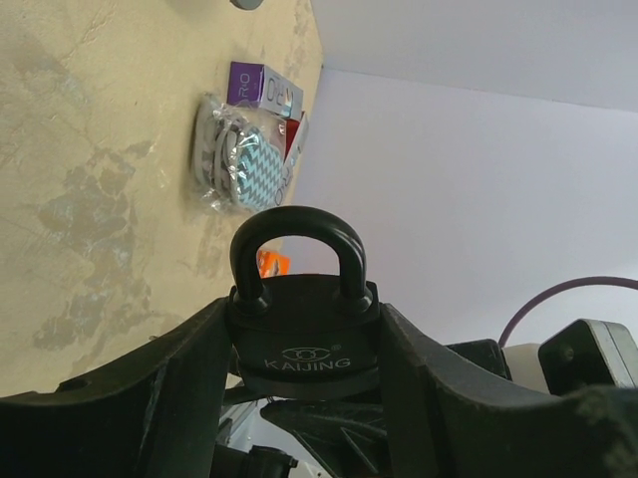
For this photo, is the black padlock at pixel column 304, row 344 or the spot at column 141, row 287 closer to the camera?
a: the spot at column 141, row 287
b: the black padlock at pixel column 304, row 344
Answer: b
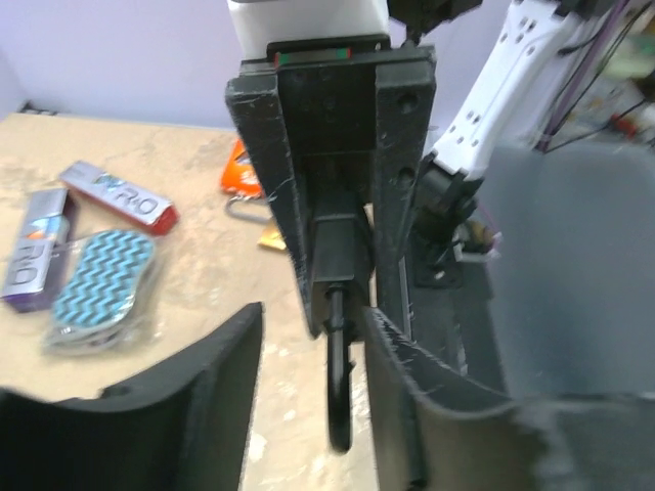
For this photo, is the shackle at pixel column 246, row 216 or the spot at column 381, row 157 closer to the camera?
a: the shackle at pixel column 246, row 216
b: the spot at column 381, row 157
Answer: b
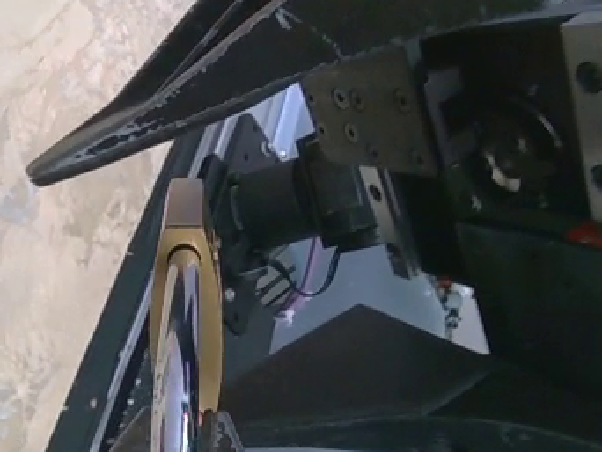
For this photo, is the padlock at pixel column 185, row 255 or the spot at column 370, row 377 closer to the camera?
a: the padlock at pixel column 185, row 255
b: the spot at column 370, row 377
Answer: a
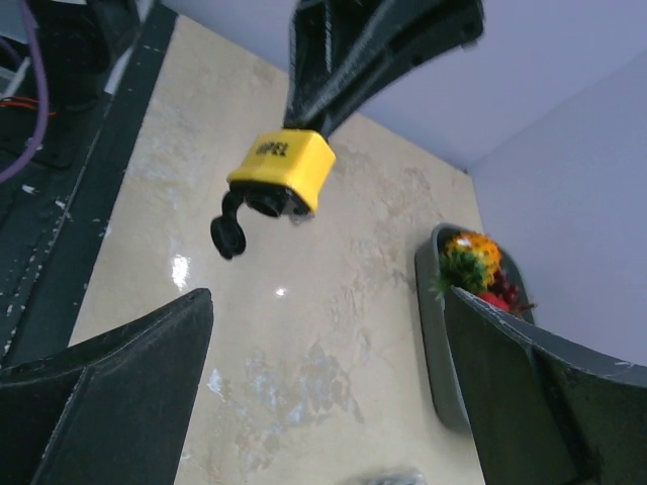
For this photo, is the spot at column 409, row 203 or the spot at column 583, row 354 closer to the camera?
a: the spot at column 409, row 203
b: the spot at column 583, row 354
Answer: b
